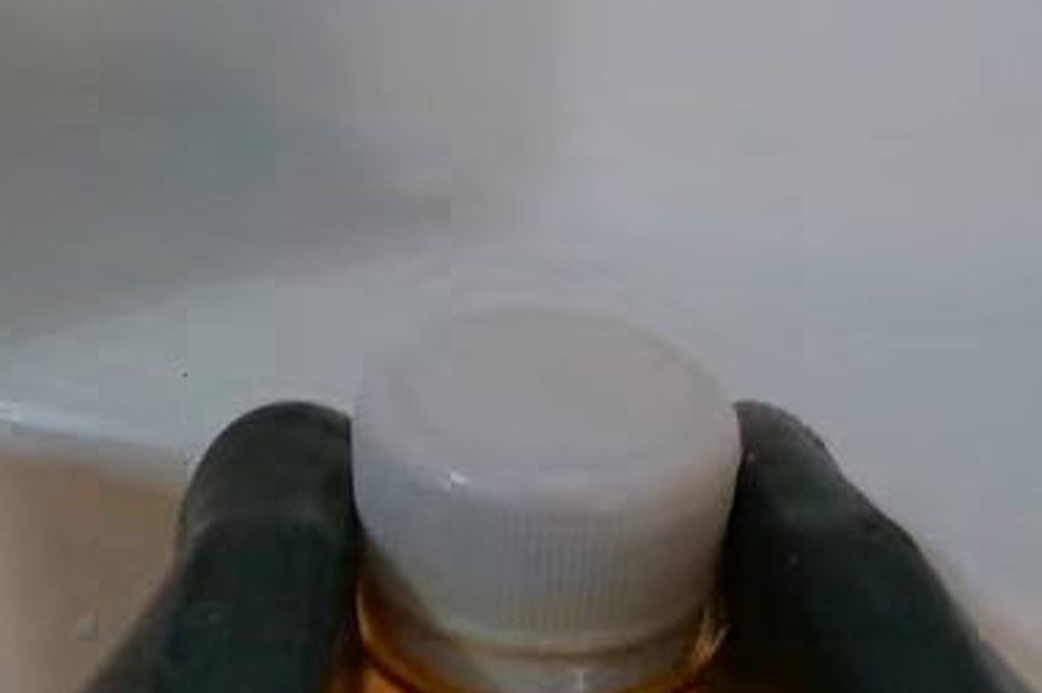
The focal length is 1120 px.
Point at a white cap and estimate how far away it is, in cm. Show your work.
Location: (545, 455)
Endpoints: (358, 508), (727, 508)
Size in the image = 727 - 358 = 369 px
Physical size ≈ 2.5 cm
Depth = focal length · physical size / size in the image = 1120 · 2.5 / 369 = 7.6 cm
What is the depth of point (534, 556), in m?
0.072
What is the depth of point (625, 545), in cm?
7.2
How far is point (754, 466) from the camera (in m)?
0.082
